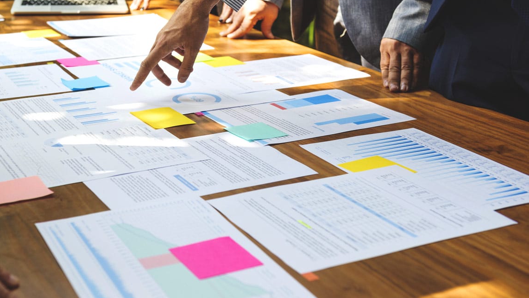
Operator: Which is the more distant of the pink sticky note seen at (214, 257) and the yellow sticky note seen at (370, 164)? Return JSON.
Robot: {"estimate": "yellow sticky note"}
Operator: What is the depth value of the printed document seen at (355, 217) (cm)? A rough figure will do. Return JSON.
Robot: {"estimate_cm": 119}
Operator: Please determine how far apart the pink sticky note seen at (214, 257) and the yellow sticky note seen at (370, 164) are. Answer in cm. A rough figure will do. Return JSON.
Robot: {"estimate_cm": 31}
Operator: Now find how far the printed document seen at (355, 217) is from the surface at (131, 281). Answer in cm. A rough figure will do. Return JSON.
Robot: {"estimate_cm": 30}
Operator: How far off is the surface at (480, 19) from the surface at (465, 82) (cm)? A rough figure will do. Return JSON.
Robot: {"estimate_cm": 11}
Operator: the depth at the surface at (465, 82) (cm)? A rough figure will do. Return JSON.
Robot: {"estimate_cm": 159}
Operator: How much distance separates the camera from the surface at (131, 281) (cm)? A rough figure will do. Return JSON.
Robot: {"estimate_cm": 108}
